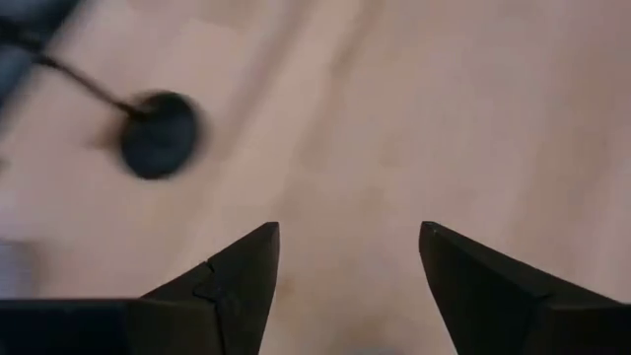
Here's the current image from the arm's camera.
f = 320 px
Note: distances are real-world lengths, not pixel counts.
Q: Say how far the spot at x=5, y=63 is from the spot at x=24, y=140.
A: 82 mm
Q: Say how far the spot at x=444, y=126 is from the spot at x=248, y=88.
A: 147 mm
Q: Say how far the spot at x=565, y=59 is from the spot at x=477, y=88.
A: 68 mm
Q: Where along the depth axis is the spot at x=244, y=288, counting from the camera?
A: 72 mm
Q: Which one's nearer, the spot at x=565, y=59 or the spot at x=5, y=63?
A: the spot at x=565, y=59
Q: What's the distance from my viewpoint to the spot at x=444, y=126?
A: 224 mm
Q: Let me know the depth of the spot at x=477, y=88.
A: 230 mm
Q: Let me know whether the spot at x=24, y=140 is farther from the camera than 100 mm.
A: yes
